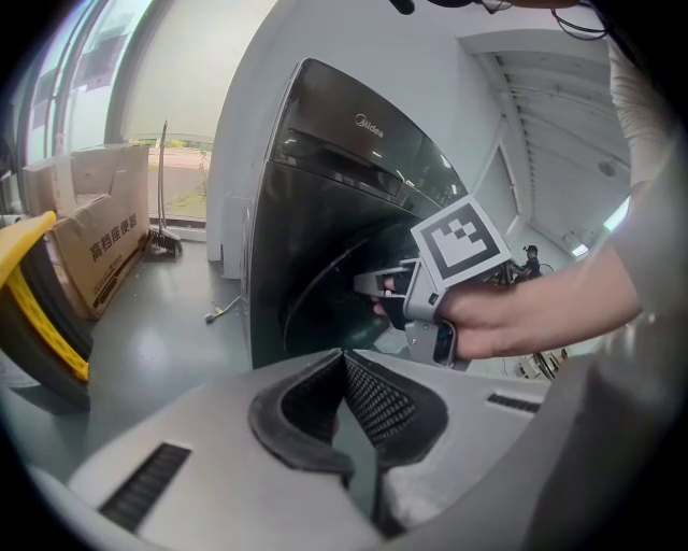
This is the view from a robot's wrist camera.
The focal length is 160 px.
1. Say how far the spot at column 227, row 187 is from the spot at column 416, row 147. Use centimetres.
97.6 cm
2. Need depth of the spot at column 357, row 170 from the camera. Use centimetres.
20.0 cm
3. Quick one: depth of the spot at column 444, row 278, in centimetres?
11.7 cm
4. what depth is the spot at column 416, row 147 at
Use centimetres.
21.4 cm
